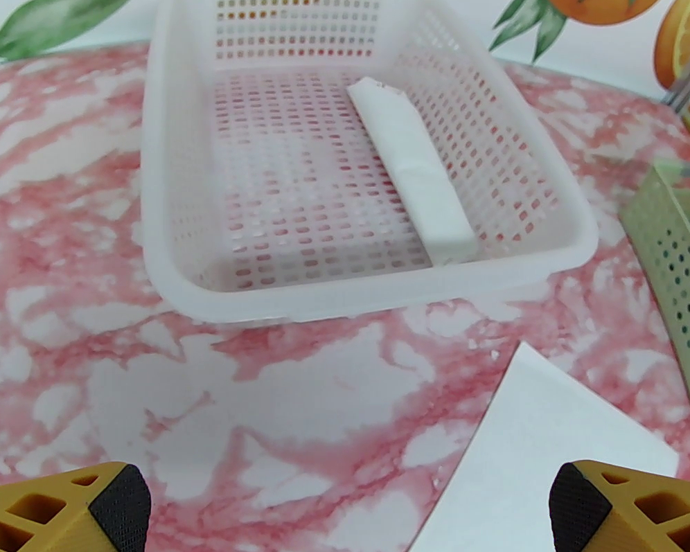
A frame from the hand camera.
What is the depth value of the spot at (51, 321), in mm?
Close to 273 millimetres.
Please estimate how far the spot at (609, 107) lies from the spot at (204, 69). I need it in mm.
Approximately 543 millimetres.
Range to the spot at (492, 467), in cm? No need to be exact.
It's roughly 28 centimetres from the lens.
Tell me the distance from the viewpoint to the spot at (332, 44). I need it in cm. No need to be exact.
Its depth is about 44 centimetres.
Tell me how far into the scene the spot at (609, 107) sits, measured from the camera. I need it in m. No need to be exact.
I'd estimate 0.56 metres.
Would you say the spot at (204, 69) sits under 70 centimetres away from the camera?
yes
